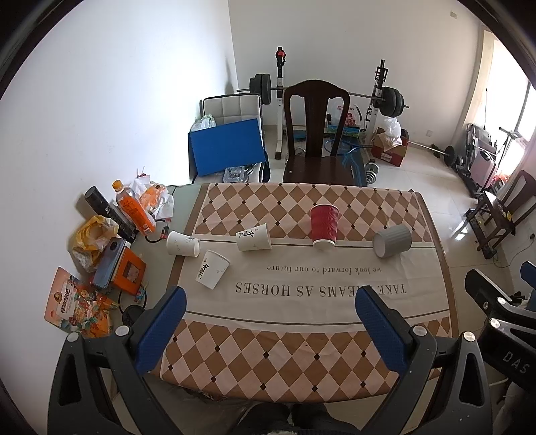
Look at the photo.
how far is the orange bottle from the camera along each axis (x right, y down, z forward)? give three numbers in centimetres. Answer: -42.2, -8.7, 49.5
